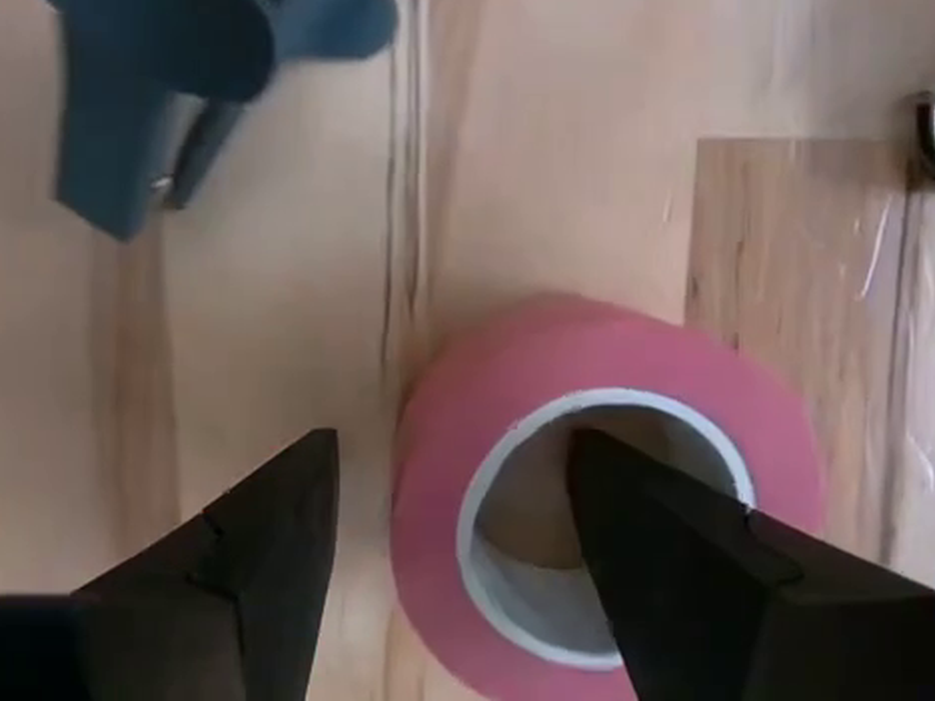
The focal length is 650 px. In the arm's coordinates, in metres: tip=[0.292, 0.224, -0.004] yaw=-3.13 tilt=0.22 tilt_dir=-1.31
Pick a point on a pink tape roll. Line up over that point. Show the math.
Pink tape roll: pixel (570, 354)
Where the gripper would land: (464, 450)
Gap right in the picture: about 0.015 m
Gap up in the picture: about 0.019 m
Picture right, in the arm's axes = (cos(yaw), sin(yaw)) = (cos(-3.13), sin(-3.13)) = (-1.000, -0.012)
Picture up, in the arm's axes = (-sin(yaw), cos(yaw)) = (0.012, -1.000)
Move = gap right * picture right + gap up * picture up = 0.015 * (-1.000, -0.012) + 0.019 * (0.012, -1.000) = (-0.015, -0.019) m
Target = tip + move = (0.292, 0.224) + (-0.015, -0.019) = (0.277, 0.205) m
Distance to move = sqrt((-0.015)^2 + (-0.019)^2) = 0.024 m
Lined up before moving (within 0.02 m)? 0.024 >= 0.02, so no
